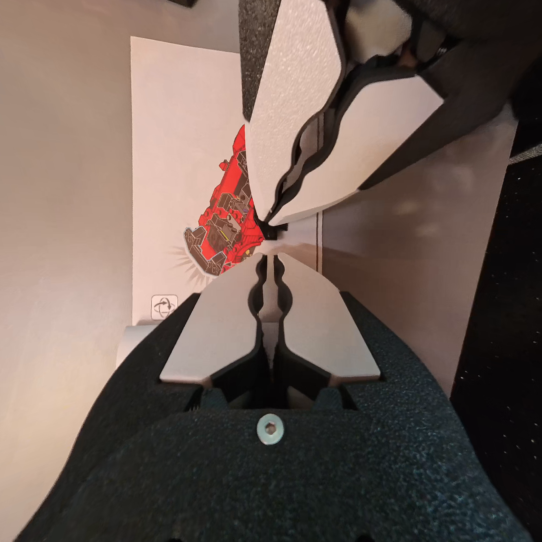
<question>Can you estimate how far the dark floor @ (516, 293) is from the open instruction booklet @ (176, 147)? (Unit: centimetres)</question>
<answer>Approximately 26.5 centimetres.</answer>
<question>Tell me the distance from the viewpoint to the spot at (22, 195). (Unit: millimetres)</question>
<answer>Approximately 136 millimetres.</answer>
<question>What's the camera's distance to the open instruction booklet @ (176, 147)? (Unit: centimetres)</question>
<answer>Approximately 14.9 centimetres.</answer>
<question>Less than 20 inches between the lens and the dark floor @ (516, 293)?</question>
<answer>Yes.</answer>
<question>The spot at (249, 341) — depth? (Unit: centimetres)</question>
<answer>Approximately 7.4 centimetres.</answer>
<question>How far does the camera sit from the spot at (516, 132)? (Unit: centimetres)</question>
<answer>Approximately 19.0 centimetres.</answer>
